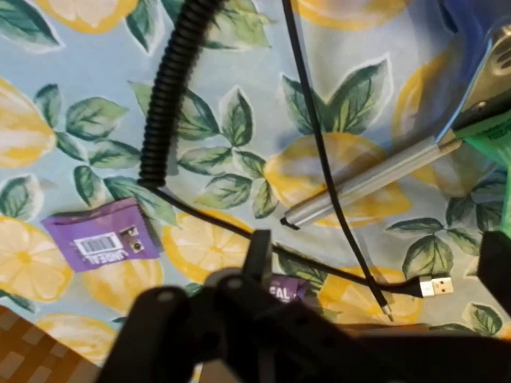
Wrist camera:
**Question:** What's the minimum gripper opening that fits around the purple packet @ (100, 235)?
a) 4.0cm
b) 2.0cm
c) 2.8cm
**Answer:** a) 4.0cm

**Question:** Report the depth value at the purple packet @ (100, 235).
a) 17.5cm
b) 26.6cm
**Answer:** b) 26.6cm

